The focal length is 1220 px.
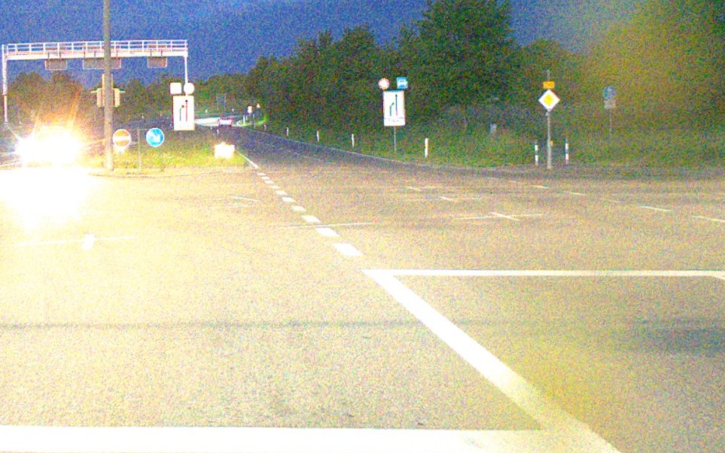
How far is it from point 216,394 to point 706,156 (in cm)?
4294

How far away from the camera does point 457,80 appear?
232 feet

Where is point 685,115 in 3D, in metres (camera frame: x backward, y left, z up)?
(-60.12, -15.44, 5.13)

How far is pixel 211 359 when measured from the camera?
8.38 m

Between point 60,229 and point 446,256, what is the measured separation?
23.1ft

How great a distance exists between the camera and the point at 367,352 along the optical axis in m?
8.78

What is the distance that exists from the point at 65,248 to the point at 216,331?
7.20m

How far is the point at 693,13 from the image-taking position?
58330 millimetres

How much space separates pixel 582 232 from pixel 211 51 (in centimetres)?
5587

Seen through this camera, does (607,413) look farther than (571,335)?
No

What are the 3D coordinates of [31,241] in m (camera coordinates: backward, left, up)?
(-17.09, 4.73, -0.21)

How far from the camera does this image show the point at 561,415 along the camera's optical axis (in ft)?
22.8

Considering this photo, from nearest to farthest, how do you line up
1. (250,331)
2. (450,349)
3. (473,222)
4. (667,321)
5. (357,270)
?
(450,349)
(250,331)
(667,321)
(357,270)
(473,222)

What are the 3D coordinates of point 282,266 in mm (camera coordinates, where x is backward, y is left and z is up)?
(-14189, 933, -445)

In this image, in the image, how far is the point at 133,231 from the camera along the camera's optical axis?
61.8 ft

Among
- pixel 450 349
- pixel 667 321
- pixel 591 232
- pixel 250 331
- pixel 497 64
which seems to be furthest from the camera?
pixel 497 64

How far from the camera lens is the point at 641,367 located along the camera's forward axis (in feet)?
27.5

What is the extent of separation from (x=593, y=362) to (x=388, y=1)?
66.5 metres

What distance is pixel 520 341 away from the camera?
30.2 feet

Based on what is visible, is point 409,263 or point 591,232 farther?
point 591,232

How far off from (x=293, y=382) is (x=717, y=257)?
9.42 m

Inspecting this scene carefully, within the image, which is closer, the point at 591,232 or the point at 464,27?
the point at 591,232

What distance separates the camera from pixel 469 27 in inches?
2772
